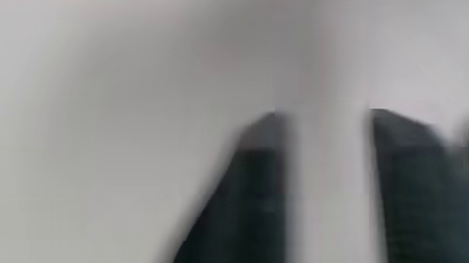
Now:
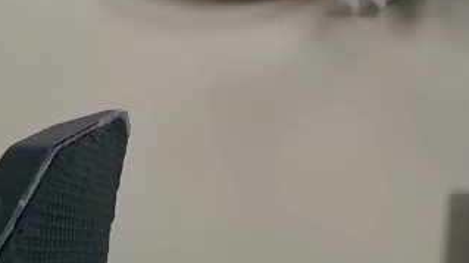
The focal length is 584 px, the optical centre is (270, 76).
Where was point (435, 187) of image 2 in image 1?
hidden
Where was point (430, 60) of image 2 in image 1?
[357, 7]
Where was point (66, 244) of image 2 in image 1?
on the gripper
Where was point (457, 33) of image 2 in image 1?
out of view
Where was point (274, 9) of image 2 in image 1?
out of view
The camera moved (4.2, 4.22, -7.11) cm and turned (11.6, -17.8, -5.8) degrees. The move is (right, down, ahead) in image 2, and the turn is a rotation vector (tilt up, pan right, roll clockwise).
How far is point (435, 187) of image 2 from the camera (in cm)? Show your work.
In image 1: hidden, so can't triangulate
Estimated depth ≈ 26.1 cm
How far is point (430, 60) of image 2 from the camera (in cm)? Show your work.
In image 1: (357, 7)
Lens distortion: small
Corrected for the turn = (357, 7) rotated by (-11.6, 17.8, 5.8) degrees = (559, 146)
Disparity in x = 559 - 430 = 129 px
Pixels from centre = 559 - 270 = 289 px
Depth = (focal length * move right - pixels from centre * move ahead) / disparity = (584 * 4.2 - 289 * (-7.11)) / 129 = (2452.8 - (-2054.79)) / 129 = 4507.59 / 129 = 34.9 cm
